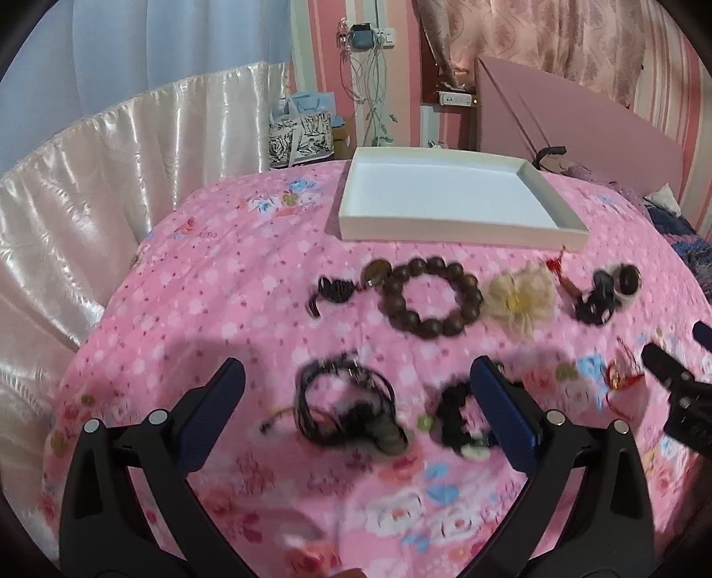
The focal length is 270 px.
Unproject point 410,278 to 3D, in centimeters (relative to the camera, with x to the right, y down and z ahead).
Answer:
(5.2, -0.5, 26.2)

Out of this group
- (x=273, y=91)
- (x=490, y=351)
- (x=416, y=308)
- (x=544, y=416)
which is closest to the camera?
(x=544, y=416)

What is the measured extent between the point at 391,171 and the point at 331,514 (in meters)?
0.474

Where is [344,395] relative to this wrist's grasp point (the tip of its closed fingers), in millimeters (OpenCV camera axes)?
(-8, 48, 61)

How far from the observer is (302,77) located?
3.029 ft

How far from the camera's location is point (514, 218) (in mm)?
340

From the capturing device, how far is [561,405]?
156 millimetres

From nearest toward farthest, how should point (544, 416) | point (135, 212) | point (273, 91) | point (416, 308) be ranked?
point (544, 416), point (416, 308), point (135, 212), point (273, 91)

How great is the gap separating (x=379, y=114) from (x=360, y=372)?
117.6 cm

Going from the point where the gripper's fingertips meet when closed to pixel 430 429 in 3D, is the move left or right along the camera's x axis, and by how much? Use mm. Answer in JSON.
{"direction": "right", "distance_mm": 52}

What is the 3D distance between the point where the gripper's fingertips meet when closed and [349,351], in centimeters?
9.0

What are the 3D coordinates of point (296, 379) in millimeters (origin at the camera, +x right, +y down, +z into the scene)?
(-46, 75, 201)

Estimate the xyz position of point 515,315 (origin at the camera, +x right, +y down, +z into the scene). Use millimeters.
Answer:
(140, 28, 212)

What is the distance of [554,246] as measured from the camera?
28.4cm

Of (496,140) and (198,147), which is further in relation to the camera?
(496,140)

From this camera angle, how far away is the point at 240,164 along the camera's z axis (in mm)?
606

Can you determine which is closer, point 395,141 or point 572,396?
point 572,396

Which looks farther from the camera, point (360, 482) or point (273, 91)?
point (273, 91)

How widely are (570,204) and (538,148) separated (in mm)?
897

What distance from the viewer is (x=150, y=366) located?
20.5 centimetres

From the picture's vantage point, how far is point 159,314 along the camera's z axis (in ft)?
0.753

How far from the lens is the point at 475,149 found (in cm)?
103.1

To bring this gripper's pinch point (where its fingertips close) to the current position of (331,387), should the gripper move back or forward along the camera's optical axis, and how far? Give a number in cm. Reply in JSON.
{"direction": "forward", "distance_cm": 6.6}

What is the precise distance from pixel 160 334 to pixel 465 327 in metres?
0.292

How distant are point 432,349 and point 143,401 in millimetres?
263

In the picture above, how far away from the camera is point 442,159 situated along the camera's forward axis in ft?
1.485

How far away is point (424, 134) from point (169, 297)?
1.224m
